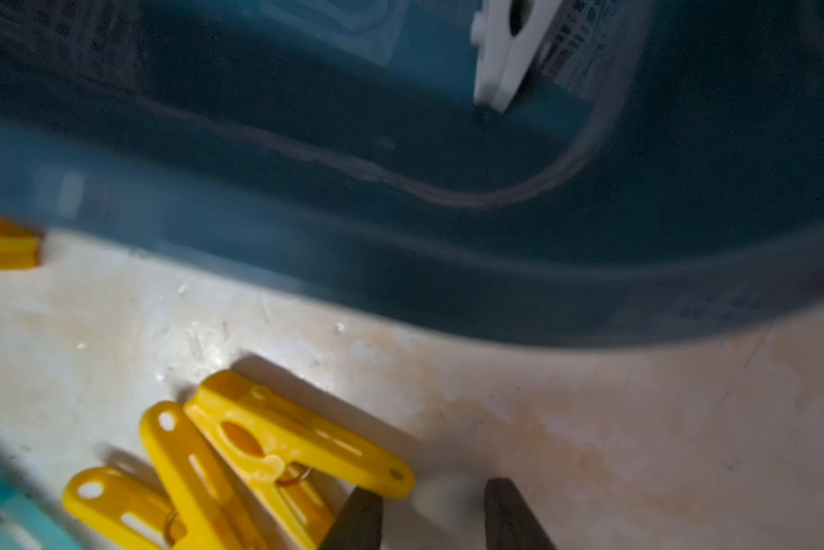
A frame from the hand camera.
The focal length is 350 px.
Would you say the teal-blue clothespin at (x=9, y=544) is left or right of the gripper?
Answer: left
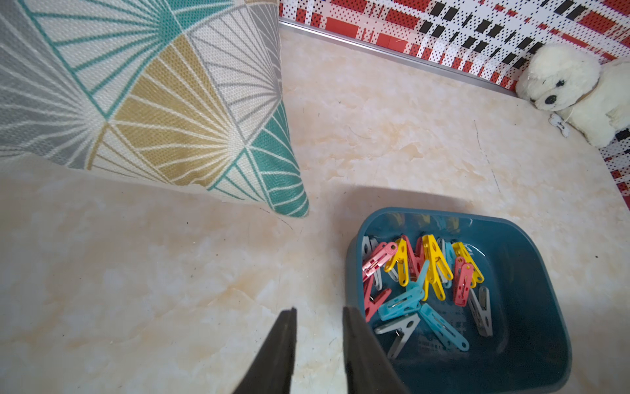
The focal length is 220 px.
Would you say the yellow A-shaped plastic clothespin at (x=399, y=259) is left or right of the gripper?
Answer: right
